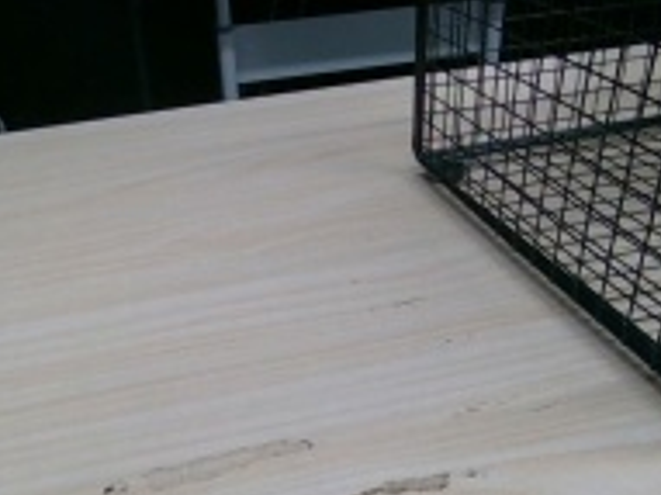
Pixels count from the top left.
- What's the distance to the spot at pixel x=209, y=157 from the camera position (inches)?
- Roughly 15.7in.
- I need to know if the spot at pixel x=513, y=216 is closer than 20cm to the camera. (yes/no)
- no
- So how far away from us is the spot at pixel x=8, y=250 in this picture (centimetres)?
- Maybe 31.9cm.
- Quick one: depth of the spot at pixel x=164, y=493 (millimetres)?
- The depth is 194mm.
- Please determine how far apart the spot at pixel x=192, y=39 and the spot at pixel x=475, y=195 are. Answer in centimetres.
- About 194.6cm, straight-line.
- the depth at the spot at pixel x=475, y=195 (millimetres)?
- That's 344mm.
